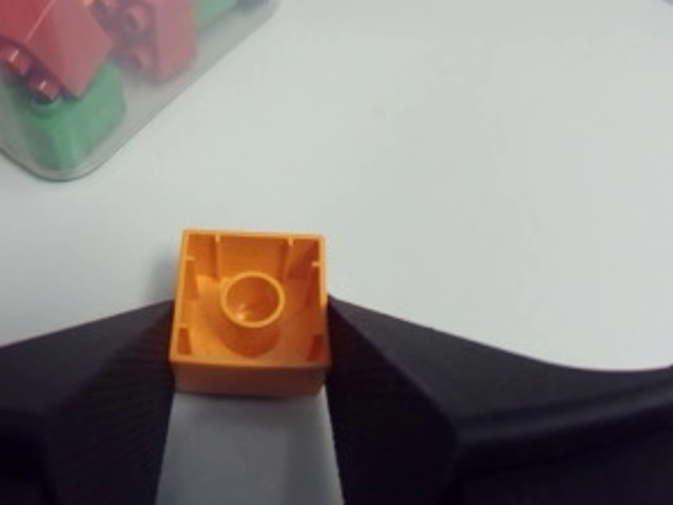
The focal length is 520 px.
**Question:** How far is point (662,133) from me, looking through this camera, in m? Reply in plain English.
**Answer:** The distance between the lens and point (662,133) is 0.215 m.

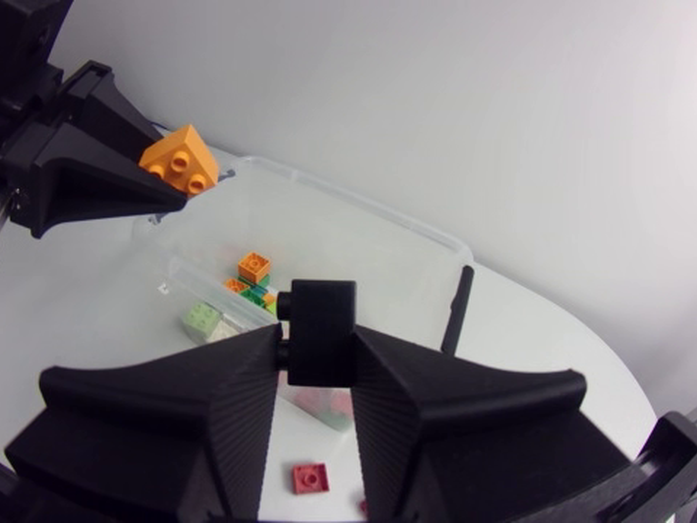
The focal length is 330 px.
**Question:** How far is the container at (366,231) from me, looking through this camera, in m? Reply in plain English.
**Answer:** The distance between the lens and the container at (366,231) is 0.358 m.

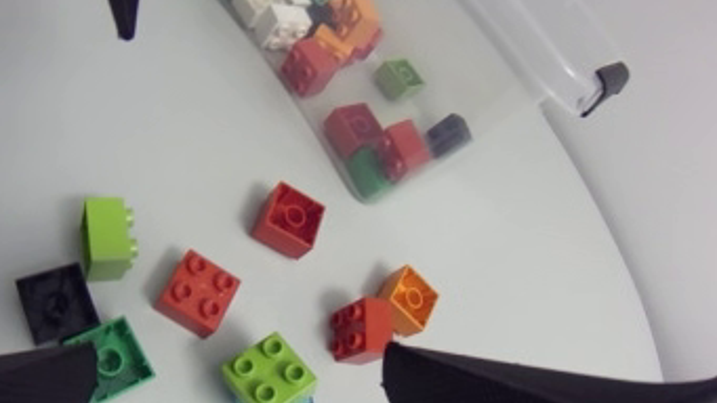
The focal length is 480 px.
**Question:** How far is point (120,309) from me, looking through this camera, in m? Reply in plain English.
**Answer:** The distance between the lens and point (120,309) is 0.210 m.

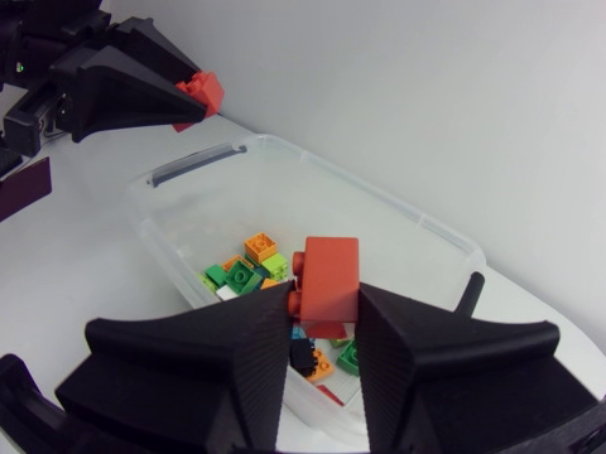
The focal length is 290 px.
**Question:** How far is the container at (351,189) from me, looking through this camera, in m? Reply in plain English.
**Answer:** The distance between the lens and the container at (351,189) is 0.278 m.

